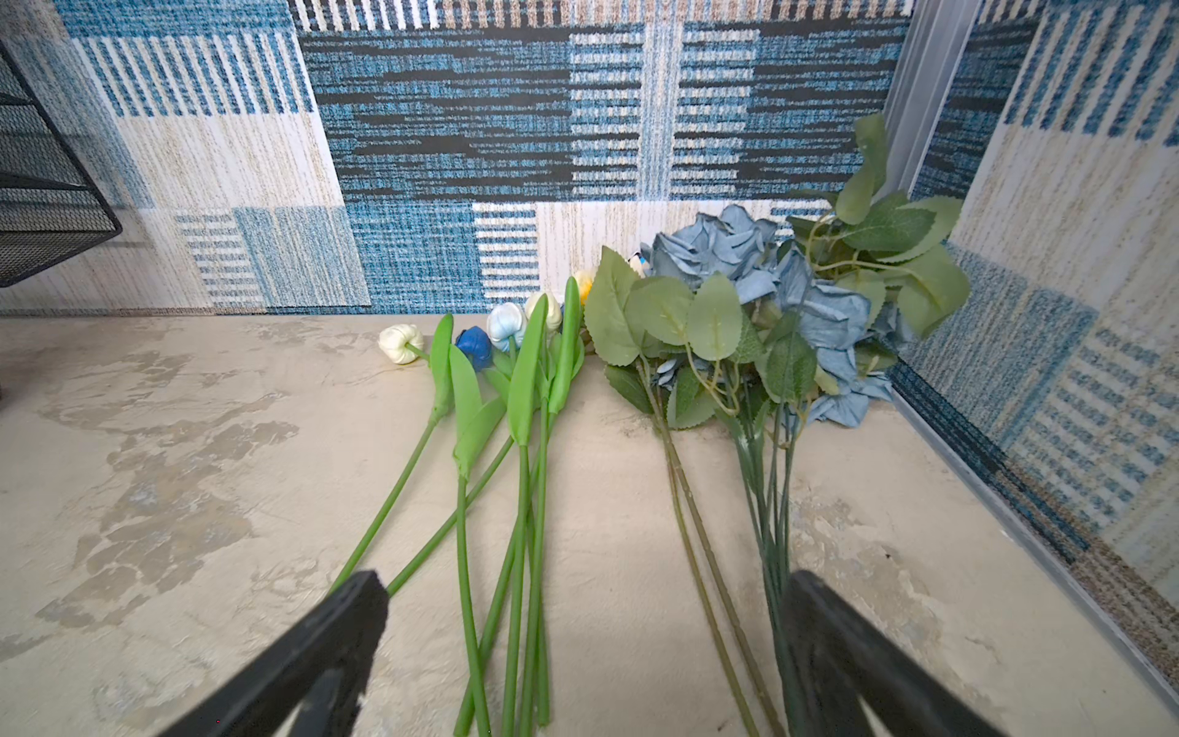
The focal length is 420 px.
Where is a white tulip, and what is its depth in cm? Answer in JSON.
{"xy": [505, 320], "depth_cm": 35.3}
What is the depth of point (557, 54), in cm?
38.6
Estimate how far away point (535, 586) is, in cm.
21.3
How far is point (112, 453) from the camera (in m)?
0.303
